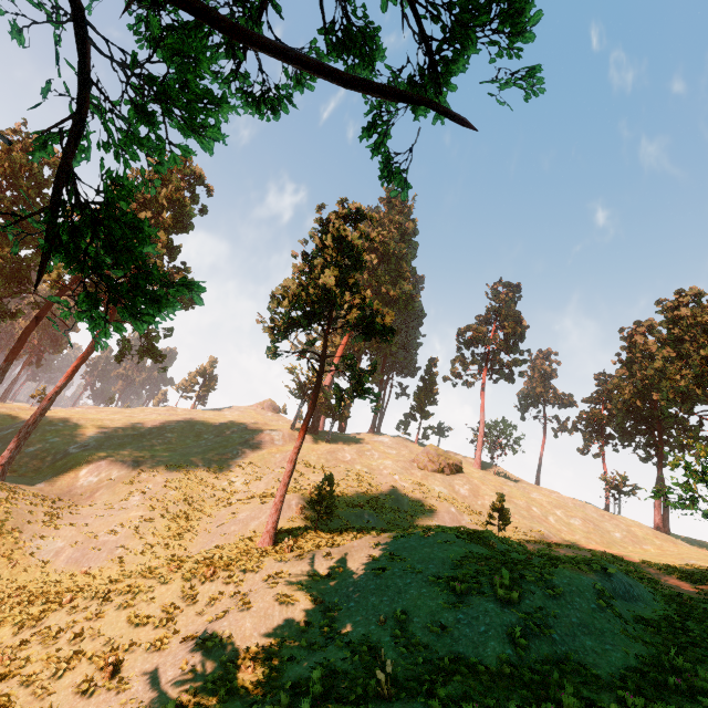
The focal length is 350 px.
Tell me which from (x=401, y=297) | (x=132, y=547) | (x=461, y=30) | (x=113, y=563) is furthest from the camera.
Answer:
(x=401, y=297)

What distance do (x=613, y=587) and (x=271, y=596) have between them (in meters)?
12.6

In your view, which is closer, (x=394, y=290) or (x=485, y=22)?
(x=485, y=22)

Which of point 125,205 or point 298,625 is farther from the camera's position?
point 298,625

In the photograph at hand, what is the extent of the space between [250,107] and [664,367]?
53883 mm

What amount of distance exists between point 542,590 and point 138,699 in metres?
12.9

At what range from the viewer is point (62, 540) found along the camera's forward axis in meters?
22.8

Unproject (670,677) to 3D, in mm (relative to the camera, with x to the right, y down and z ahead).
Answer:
(7379, 7534, 8242)

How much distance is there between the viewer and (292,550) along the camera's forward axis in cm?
1830

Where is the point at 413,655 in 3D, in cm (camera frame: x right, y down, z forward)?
(163, 831, 976)

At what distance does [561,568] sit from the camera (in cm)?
1305

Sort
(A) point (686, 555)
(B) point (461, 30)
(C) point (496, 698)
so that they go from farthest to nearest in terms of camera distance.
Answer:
(A) point (686, 555) → (C) point (496, 698) → (B) point (461, 30)

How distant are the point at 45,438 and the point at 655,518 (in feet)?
241

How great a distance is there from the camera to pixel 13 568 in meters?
20.2

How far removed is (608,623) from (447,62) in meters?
14.8

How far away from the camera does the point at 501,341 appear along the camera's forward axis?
61562 millimetres

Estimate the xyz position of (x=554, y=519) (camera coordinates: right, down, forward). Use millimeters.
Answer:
(21039, 17330, 37094)

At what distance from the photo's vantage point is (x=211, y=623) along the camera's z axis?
13.1 metres

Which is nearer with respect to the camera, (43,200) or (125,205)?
(125,205)

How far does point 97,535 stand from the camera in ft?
77.6

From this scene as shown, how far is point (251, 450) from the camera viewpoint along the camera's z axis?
40.6 meters

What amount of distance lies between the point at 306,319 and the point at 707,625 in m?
20.6

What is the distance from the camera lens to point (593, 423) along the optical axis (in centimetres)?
6122
